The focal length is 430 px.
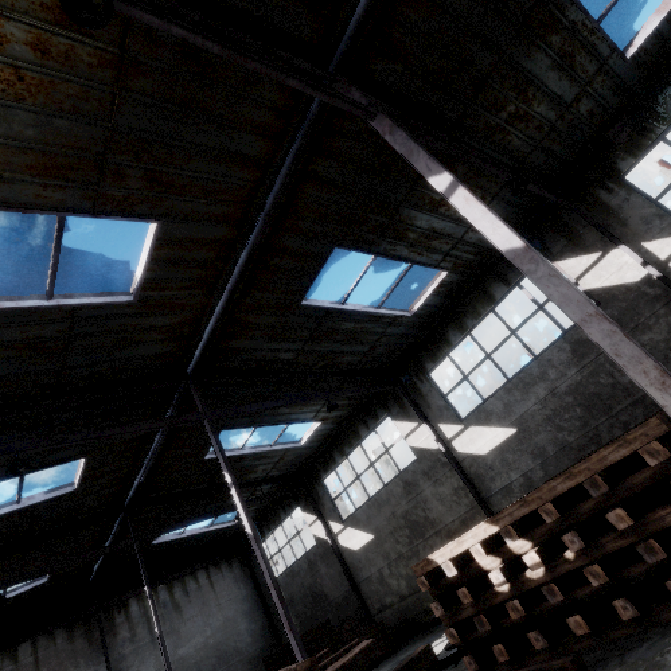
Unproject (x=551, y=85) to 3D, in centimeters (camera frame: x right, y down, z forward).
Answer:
(459, -532, 934)

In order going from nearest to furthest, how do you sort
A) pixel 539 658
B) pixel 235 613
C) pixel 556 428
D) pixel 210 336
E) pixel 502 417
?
pixel 539 658, pixel 210 336, pixel 556 428, pixel 502 417, pixel 235 613

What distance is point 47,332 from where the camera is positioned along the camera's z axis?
7825mm

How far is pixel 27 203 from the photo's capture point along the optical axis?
5918mm

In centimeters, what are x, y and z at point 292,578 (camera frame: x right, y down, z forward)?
(-225, 1247, 2192)

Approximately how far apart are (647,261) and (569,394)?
12.7 feet

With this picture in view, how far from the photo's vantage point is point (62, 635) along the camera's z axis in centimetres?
1865

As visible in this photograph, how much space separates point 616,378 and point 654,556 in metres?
6.87

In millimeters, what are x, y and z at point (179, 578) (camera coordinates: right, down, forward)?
(-8318, 12925, 22524)

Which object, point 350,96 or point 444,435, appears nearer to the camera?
point 350,96

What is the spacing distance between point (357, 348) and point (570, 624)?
926cm

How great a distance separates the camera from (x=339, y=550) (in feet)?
63.1

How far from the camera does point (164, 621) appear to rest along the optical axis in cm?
2091

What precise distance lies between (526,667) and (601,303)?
348 inches

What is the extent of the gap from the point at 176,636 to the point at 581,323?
2431 cm

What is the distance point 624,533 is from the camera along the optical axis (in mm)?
5954

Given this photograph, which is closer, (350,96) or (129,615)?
(350,96)

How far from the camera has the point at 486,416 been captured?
14.0 meters

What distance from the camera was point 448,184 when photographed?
560 cm

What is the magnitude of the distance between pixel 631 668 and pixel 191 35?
8.55 m

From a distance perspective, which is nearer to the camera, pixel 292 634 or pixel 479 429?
pixel 292 634

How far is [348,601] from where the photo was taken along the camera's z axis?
1893 cm

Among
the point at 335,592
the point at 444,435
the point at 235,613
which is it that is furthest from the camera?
the point at 235,613
